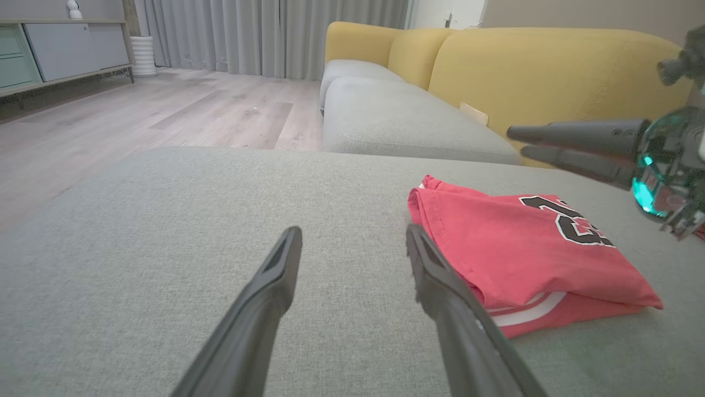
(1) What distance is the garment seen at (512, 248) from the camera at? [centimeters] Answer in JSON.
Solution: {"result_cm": 24.1}
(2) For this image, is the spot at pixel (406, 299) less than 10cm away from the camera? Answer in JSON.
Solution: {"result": false}
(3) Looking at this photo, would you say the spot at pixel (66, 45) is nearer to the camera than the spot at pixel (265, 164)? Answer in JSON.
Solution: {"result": false}
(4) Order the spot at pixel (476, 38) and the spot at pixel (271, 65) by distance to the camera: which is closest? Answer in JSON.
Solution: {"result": "spot at pixel (476, 38)"}
